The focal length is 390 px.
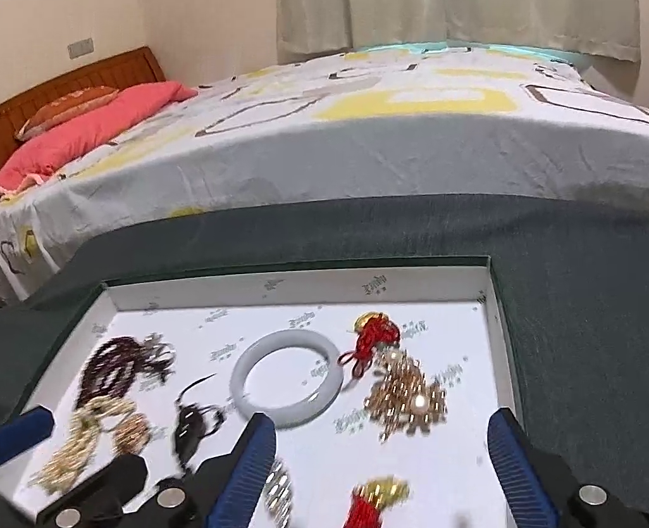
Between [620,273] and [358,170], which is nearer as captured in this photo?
[620,273]

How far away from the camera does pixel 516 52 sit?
1.344 meters

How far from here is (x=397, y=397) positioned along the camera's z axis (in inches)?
7.71

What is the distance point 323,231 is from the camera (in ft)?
1.290

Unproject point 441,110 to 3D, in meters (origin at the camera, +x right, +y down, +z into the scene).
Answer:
(0.127, -0.180, 0.408)

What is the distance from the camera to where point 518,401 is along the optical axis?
144 millimetres

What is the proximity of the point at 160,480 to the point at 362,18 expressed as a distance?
1815 millimetres

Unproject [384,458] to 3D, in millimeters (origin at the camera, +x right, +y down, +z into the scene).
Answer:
(27, 93, 169)

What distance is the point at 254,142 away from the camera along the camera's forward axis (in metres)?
0.490

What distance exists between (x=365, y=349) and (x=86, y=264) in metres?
0.462

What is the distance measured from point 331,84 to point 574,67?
1.268 meters

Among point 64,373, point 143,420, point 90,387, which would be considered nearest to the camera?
point 143,420

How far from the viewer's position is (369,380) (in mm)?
212

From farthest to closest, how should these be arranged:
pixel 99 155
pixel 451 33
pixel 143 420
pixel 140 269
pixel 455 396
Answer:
1. pixel 451 33
2. pixel 99 155
3. pixel 140 269
4. pixel 143 420
5. pixel 455 396

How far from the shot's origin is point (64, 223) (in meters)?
0.676

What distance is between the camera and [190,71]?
1951mm

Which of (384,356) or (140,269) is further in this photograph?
(140,269)

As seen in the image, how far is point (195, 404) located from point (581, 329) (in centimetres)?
25.4

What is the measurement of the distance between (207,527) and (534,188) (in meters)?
0.429

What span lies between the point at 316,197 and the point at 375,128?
110mm

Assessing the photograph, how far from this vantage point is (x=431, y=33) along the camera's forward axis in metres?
1.449

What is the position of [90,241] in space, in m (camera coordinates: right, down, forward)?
(-0.410, -0.053, 0.589)

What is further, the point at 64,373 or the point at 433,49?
the point at 433,49
